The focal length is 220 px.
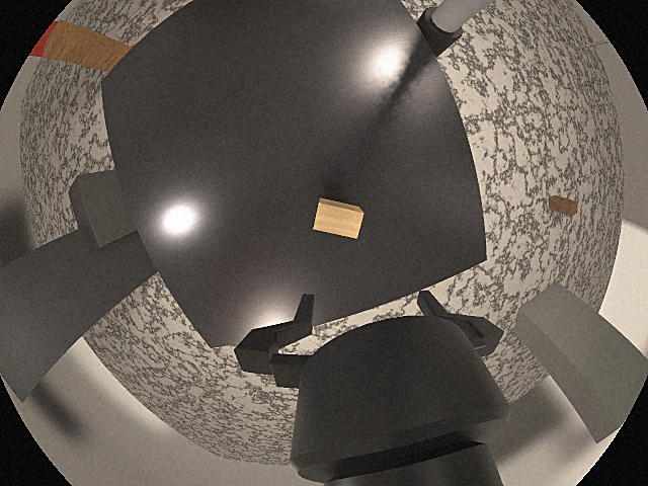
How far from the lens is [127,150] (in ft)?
1.06

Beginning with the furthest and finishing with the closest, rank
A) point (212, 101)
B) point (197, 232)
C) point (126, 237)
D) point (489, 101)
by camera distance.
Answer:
point (126, 237)
point (489, 101)
point (197, 232)
point (212, 101)

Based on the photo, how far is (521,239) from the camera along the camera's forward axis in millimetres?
1125

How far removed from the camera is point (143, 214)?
0.37 metres

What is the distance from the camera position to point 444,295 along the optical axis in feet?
4.14

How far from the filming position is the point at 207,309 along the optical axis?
0.45 m

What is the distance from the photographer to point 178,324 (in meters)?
1.39

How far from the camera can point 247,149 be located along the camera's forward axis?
338 mm

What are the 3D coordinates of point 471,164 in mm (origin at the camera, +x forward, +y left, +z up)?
(337, -287, 153)

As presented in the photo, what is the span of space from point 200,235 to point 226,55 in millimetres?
364

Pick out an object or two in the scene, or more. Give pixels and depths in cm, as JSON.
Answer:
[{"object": "block", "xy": [338, 218], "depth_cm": 32.1}]

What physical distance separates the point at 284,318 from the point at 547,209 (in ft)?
6.45

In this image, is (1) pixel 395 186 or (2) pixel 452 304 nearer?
(1) pixel 395 186

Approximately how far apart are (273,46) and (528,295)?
231.1cm

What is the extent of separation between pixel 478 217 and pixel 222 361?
1.95m

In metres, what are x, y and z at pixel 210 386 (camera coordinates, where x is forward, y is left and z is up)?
(1.668, 1.159, -1.458)

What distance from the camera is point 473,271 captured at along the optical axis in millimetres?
1206

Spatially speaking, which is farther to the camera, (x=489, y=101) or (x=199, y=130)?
(x=489, y=101)
